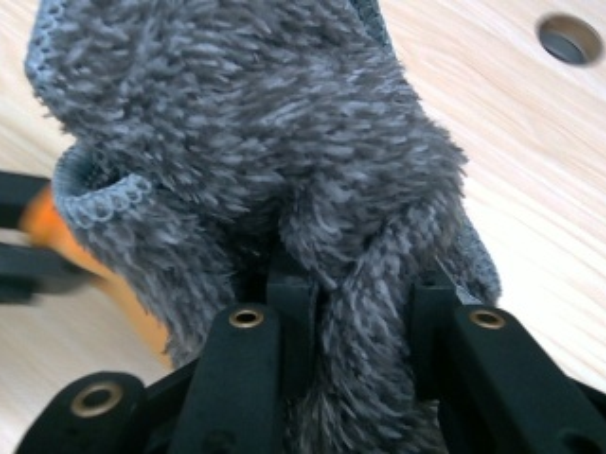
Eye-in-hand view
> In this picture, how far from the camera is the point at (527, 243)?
Roughly 23.0 centimeters
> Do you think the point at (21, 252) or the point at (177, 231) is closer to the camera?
The point at (177, 231)
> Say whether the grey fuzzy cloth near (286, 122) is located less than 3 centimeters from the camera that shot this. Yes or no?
No
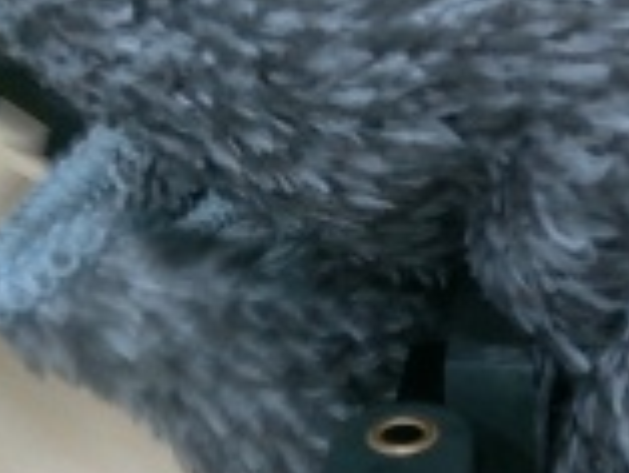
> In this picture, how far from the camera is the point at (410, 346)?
Roughly 9.0 centimeters
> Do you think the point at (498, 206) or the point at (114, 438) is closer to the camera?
The point at (498, 206)
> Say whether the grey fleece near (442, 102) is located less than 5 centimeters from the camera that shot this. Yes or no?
No
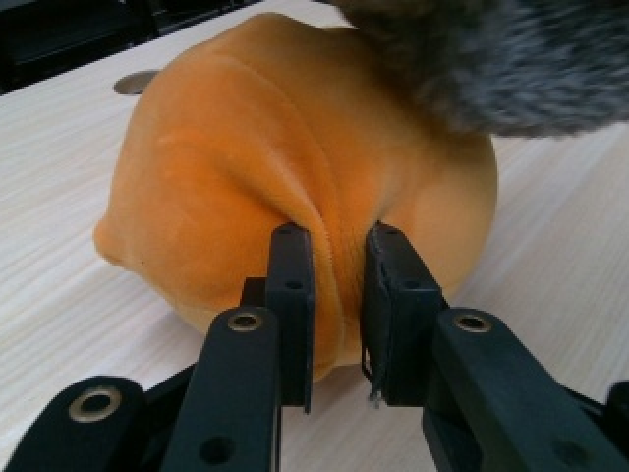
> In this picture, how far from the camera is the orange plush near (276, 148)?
Roughly 10.2 centimeters
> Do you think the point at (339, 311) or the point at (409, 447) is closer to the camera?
The point at (339, 311)
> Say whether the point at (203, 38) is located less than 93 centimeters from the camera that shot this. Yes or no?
Yes
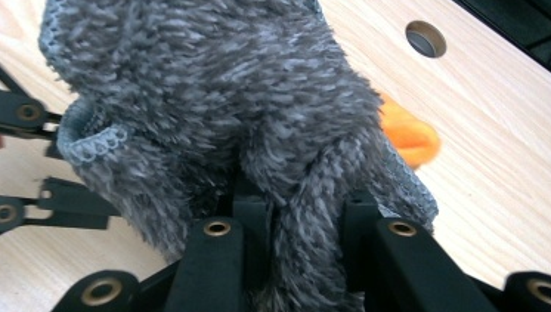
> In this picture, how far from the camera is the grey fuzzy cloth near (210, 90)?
Roughly 7.2 centimeters
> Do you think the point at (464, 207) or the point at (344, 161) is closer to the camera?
The point at (344, 161)
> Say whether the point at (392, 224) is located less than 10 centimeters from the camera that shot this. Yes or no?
Yes
